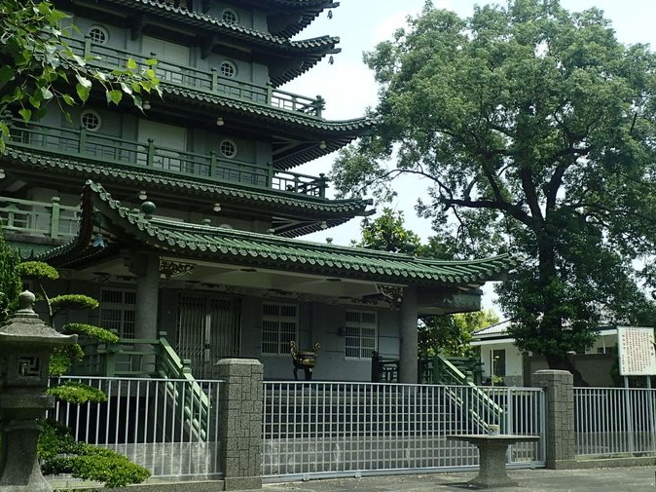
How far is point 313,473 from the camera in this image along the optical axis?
13414mm

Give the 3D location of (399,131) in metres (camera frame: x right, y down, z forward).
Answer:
(2.39, -3.82, 27.48)

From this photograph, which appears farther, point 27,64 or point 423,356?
point 423,356

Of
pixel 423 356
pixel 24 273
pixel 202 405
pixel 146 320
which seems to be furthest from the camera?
pixel 423 356

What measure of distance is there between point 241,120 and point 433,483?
1329 cm

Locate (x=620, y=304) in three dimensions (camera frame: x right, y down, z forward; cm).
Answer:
(915, 183, 2533)

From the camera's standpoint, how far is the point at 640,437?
17.3 m

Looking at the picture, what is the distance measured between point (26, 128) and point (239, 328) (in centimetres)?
725

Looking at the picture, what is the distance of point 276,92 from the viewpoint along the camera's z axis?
24910 millimetres

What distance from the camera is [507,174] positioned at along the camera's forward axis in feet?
91.5

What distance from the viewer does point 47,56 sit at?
19.8ft

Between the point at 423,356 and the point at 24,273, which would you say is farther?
the point at 423,356

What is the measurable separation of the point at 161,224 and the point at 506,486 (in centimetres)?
768

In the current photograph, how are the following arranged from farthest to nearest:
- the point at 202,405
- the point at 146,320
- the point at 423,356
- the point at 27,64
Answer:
1. the point at 423,356
2. the point at 146,320
3. the point at 202,405
4. the point at 27,64

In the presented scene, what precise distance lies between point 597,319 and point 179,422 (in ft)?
53.4

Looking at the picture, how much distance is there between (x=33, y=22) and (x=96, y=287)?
43.7 ft

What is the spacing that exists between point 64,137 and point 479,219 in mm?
14146

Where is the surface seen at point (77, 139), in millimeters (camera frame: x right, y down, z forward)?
(-6463, -2732, 21747)

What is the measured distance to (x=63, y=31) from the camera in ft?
21.4

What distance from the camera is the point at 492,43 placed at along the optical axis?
26.7 m

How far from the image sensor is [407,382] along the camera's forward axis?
17972 mm

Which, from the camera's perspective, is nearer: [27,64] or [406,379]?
[27,64]

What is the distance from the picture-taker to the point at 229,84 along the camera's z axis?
2442 centimetres
